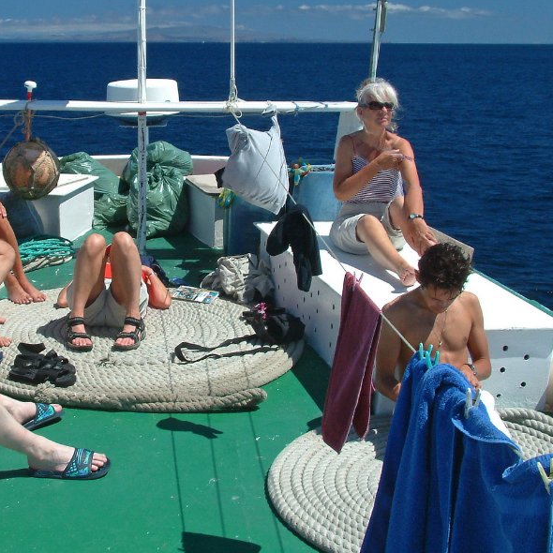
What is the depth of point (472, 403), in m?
1.863
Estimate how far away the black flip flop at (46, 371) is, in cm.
402.7
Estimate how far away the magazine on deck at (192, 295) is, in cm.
521.1
